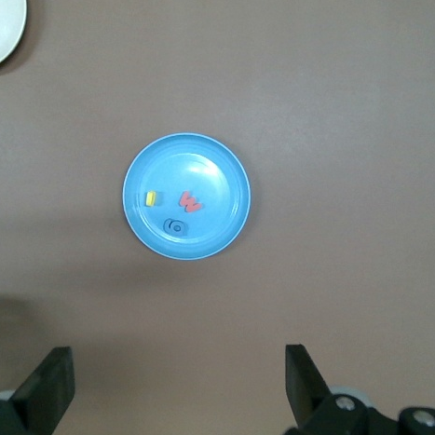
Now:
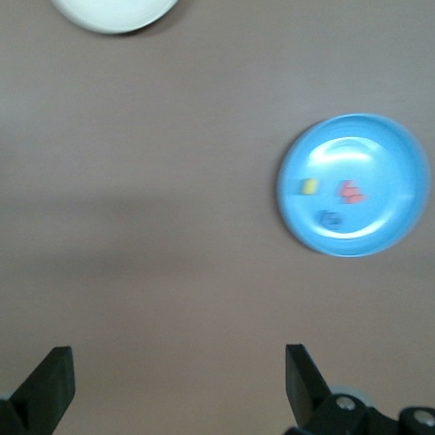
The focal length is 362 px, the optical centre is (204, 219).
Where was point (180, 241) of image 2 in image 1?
[47, 253]
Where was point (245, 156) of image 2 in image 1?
[95, 174]
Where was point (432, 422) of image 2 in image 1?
on the gripper
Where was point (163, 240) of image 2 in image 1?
[32, 253]
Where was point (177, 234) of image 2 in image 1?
[44, 247]
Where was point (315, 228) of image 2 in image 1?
[162, 236]
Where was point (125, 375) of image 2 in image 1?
[12, 378]
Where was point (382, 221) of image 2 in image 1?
[220, 226]
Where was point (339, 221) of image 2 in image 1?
[183, 228]
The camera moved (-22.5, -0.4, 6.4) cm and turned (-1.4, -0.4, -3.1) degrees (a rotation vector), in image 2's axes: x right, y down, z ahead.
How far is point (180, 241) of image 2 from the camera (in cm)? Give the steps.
Same point in image 1: (47, 253)
Lens distortion: small
Without the rotation = (47, 253) rotated by (1.4, 0.4, 3.1) degrees = (49, 236)
Shift in x = 49 - 180 = -131 px
Pixels from centre = 49 - 204 = -155 px
Depth = (focal length * move right - pixels from centre * move ahead) / shift = (362 * (-22.5) - (-155) * 6.4) / (-131) = (-8145 - (-992)) / (-131) = -7153 / (-131) = 54.6 cm
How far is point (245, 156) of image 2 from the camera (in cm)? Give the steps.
Same point in image 1: (95, 174)
Lens distortion: small
Without the rotation = (95, 174) rotated by (1.4, 0.4, 3.1) degrees = (100, 159)
Shift in x = 100 - 245 = -145 px
Pixels from centre = 100 - 204 = -104 px
Depth = (focal length * move right - pixels from centre * move ahead) / shift = (362 * (-22.5) - (-104) * 6.4) / (-145) = (-8145 - (-665.6)) / (-145) = -7479.4 / (-145) = 51.6 cm
